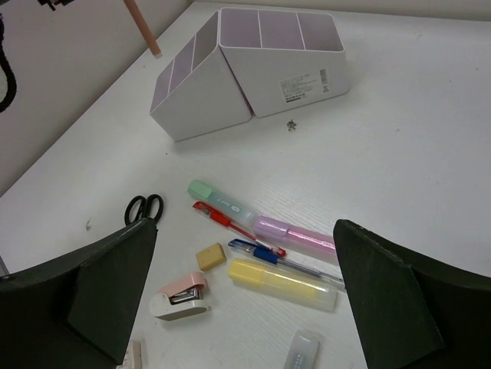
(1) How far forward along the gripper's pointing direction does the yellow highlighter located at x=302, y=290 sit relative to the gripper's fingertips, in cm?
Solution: 3.6 cm
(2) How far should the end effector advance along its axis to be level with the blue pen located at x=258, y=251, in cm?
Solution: 8.6 cm
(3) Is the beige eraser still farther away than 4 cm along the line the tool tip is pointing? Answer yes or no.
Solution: Yes
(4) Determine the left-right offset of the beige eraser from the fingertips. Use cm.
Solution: Left by 3.7 cm
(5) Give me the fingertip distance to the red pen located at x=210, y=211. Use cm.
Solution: 25.6 cm
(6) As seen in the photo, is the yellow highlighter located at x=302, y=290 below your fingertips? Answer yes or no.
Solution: Yes
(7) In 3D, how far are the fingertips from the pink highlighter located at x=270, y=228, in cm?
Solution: 20.3 cm
